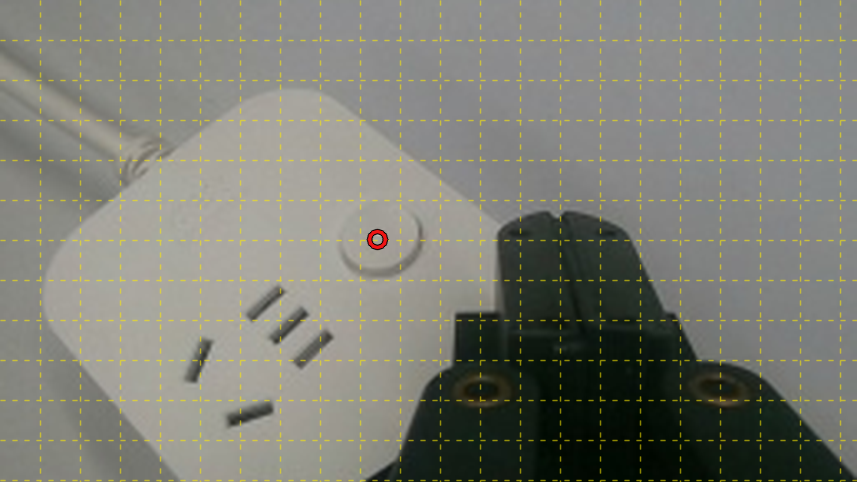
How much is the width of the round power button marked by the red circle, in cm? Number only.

1.4

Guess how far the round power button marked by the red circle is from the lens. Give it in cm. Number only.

13.0

